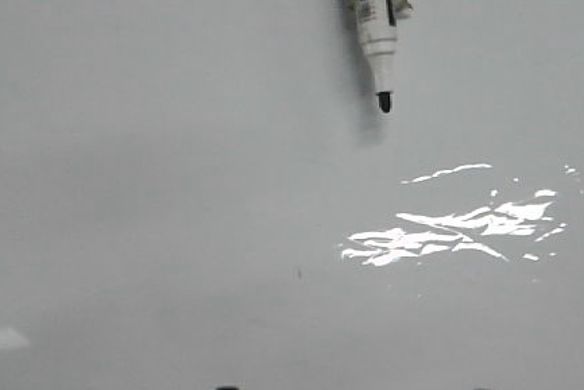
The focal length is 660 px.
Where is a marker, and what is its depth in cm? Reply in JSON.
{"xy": [375, 41], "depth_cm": 24.7}
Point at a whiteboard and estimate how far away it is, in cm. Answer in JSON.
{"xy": [178, 207], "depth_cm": 26.7}
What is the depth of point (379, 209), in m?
0.272
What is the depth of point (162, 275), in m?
0.268
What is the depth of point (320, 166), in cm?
27.0
